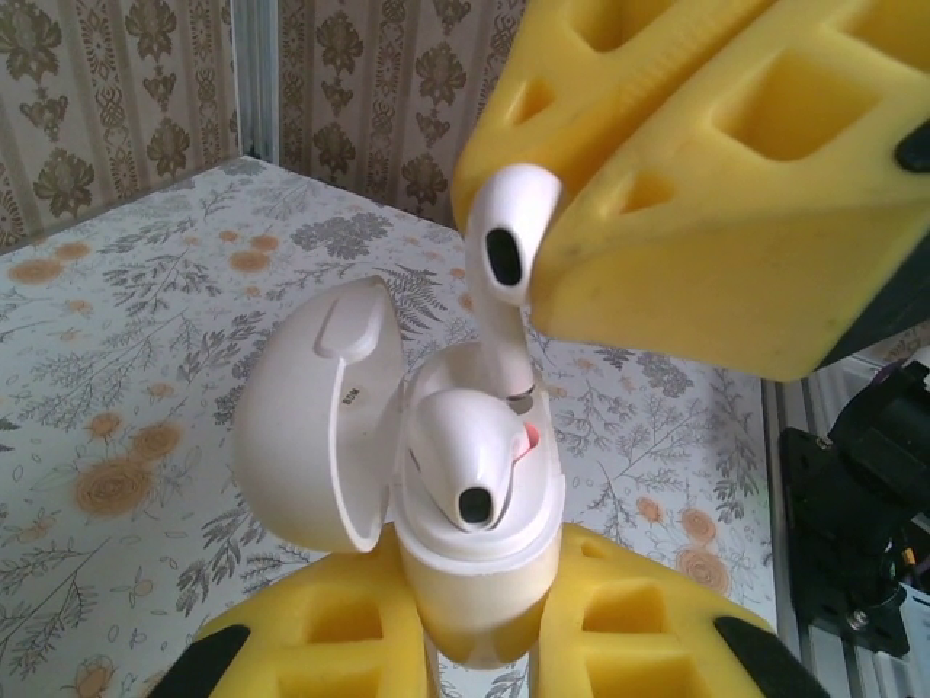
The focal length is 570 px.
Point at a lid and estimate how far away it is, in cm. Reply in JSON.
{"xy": [317, 410], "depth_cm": 5.7}
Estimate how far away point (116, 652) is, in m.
0.290
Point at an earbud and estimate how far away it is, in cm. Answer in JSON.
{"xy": [515, 204], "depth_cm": 5.8}
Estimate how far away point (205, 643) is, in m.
0.059
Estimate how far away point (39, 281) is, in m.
0.495
